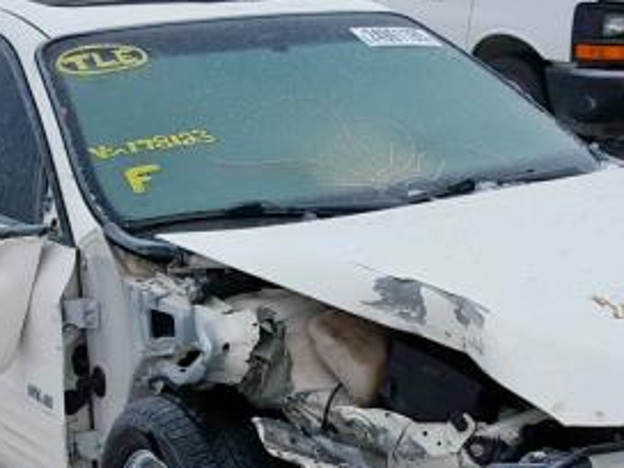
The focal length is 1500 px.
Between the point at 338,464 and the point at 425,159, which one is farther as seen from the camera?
the point at 425,159

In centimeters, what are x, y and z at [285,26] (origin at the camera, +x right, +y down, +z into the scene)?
(-8, -65, 474)

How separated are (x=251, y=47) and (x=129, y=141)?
62cm

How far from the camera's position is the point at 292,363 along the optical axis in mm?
3440

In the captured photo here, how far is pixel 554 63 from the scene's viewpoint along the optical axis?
32.9 feet

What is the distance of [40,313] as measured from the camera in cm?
394

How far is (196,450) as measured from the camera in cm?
338

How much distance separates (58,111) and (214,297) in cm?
88

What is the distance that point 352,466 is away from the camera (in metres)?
3.16

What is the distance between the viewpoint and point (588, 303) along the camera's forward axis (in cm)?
323

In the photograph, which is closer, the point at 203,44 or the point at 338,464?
the point at 338,464

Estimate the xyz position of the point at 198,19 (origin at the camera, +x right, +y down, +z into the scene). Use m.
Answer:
(-0.35, -0.65, 4.65)

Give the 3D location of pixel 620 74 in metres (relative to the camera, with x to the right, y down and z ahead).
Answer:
(2.01, -1.04, 9.79)

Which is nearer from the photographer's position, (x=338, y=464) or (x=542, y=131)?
(x=338, y=464)

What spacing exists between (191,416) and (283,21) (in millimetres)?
1697

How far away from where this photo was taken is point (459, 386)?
10.7ft

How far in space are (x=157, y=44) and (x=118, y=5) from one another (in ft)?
1.25

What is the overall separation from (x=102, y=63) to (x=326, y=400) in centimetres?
148

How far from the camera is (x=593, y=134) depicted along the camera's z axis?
1030cm

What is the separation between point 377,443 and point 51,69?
1700mm

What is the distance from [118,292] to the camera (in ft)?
12.3
